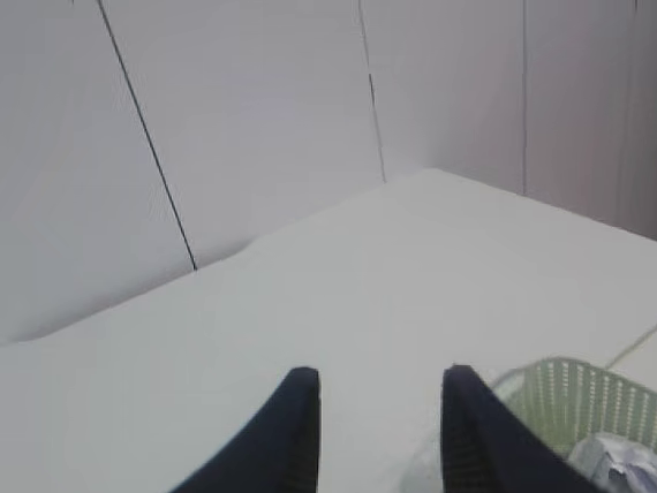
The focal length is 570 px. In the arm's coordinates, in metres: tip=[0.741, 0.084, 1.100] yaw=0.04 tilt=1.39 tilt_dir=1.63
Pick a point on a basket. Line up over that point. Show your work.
Basket: at (567, 400)
Spot straight below the gripper: below the picture
Gap right in the picture ~ 0.140 m
Gap up in the picture ~ 0.286 m
Picture right, in the arm's axes = (cos(yaw), sin(yaw)) = (cos(0.04), sin(0.04)) = (0.999, 0.040)
Picture up, in the arm's axes = (-sin(yaw), cos(yaw)) = (-0.040, 0.999)
Move = gap right * picture right + gap up * picture up = 0.140 * (0.999, 0.040) + 0.286 * (-0.040, 0.999) = (0.128, 0.291) m
Goal = tip + move = (0.741, 0.084) + (0.128, 0.291) = (0.869, 0.375) m
Distance to move = sqrt(0.128**2 + 0.291**2) = 0.318 m
Lined up before moving (within 0.02 m)? 0.318 >= 0.02, so no
